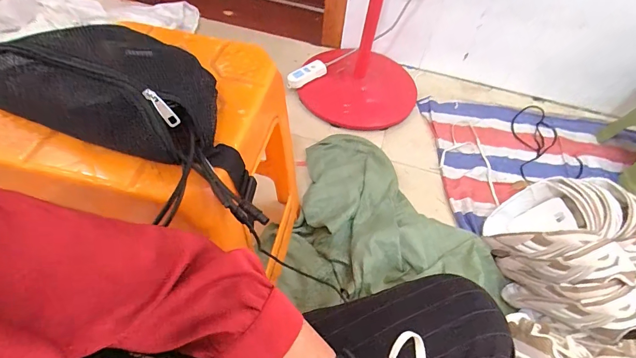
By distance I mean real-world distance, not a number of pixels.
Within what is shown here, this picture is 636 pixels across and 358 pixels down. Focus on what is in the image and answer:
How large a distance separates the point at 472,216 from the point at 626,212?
0.33 meters

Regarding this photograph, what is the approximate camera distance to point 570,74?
1.26 m

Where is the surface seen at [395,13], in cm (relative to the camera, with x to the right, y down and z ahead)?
(24.0, -51.5, 113.0)

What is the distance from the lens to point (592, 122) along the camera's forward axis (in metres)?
1.25

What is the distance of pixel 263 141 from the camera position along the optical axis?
50.3cm

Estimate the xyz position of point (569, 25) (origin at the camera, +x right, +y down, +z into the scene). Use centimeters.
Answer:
(80.3, -48.9, 115.7)

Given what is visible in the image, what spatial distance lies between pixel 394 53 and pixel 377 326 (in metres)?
1.23

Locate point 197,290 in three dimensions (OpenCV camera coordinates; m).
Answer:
(-0.087, 0.080, 0.261)

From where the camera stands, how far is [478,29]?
1221 millimetres

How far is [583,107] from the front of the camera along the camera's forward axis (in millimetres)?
1293

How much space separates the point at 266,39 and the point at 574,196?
1333mm

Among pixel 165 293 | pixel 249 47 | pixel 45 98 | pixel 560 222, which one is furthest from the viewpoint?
pixel 560 222

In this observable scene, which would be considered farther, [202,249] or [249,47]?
[249,47]

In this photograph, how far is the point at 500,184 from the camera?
41.63 inches

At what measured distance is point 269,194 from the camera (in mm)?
959

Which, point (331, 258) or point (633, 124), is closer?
point (331, 258)

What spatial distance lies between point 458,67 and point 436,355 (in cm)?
121.5

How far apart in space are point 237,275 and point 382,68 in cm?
115.2

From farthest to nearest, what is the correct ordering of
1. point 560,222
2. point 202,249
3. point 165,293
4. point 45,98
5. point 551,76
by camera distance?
point 551,76, point 560,222, point 45,98, point 202,249, point 165,293

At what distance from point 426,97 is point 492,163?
33.0 centimetres

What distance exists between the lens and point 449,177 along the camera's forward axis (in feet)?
3.50

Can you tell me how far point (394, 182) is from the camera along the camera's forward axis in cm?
101.3

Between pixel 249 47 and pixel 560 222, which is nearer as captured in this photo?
pixel 249 47
